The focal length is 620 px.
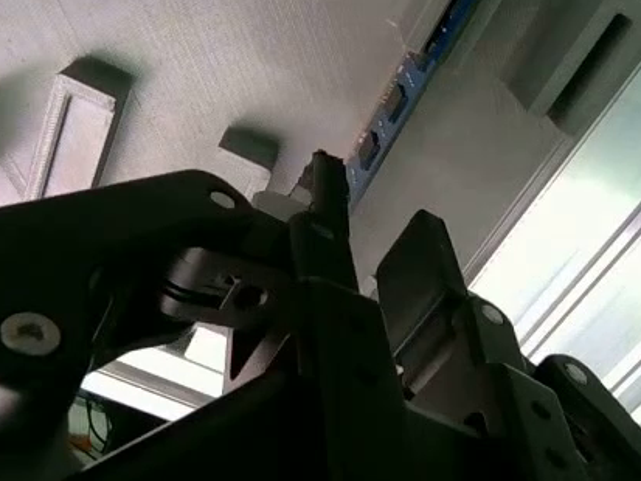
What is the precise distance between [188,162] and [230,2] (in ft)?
0.162

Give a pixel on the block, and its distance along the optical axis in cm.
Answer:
(246, 163), 17.9 cm

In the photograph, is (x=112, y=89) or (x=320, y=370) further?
(x=112, y=89)

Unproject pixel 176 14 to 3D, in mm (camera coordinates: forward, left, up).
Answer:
(169, 39, 62)

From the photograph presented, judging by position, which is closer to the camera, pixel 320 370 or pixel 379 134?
pixel 320 370

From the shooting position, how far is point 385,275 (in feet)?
0.510

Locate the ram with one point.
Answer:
(429, 47)

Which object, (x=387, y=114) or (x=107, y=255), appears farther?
(x=387, y=114)

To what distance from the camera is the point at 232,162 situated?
17.9cm

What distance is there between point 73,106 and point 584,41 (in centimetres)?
13.5

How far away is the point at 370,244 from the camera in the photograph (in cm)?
20.5

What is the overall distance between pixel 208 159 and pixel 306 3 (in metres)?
0.054

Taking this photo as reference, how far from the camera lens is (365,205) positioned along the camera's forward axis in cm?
19.7

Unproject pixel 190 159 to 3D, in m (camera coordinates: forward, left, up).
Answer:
(0.191, 0.040, 0.025)

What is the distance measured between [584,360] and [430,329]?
0.132m

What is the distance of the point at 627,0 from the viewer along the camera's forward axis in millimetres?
141

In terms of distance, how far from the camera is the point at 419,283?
0.454ft

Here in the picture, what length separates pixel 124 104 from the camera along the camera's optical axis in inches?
7.21

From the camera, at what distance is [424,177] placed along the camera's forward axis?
19.2cm
